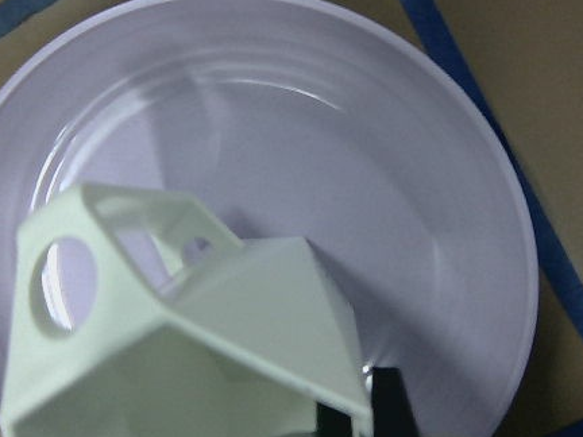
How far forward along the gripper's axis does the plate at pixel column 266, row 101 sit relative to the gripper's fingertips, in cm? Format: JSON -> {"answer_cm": 6}
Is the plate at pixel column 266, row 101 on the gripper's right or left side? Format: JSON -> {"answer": "left"}
